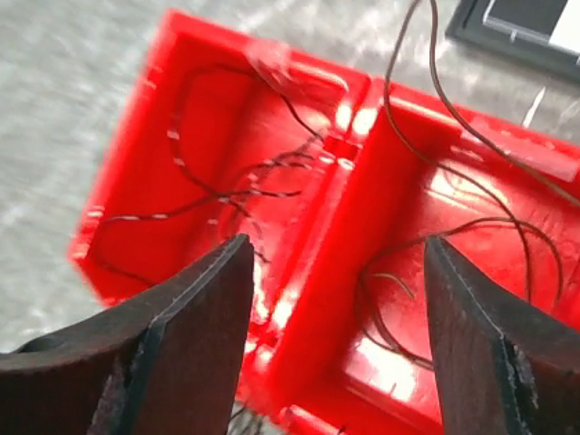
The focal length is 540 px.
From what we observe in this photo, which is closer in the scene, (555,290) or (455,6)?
(555,290)

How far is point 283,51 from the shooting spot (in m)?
0.251

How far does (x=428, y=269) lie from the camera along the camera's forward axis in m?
0.137

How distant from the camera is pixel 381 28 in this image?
0.313 m

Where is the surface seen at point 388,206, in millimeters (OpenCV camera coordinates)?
(52, -6, 282)

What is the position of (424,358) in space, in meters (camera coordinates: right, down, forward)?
(0.072, 0.075, 0.287)

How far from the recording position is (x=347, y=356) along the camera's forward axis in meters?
0.306

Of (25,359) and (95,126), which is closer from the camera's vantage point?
(25,359)

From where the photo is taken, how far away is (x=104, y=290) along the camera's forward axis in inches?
12.59

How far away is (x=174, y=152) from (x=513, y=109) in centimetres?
18.8

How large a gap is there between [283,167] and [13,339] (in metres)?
0.247

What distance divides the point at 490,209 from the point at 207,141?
172 millimetres

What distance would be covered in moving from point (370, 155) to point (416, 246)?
79mm

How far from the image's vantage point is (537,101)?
0.888 feet

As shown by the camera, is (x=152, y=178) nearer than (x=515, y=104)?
No

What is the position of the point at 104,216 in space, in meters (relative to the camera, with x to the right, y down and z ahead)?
(-0.095, -0.001, 0.295)

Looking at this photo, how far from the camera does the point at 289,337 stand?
24.2 cm

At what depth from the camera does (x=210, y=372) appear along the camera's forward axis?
0.363 feet

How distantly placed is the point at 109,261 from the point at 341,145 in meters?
0.153

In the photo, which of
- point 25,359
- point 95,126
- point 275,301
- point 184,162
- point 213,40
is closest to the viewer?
point 25,359

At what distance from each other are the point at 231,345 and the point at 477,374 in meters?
0.061

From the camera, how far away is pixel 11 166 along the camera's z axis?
44.2cm

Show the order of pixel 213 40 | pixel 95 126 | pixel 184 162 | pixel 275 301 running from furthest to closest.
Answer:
1. pixel 95 126
2. pixel 184 162
3. pixel 213 40
4. pixel 275 301
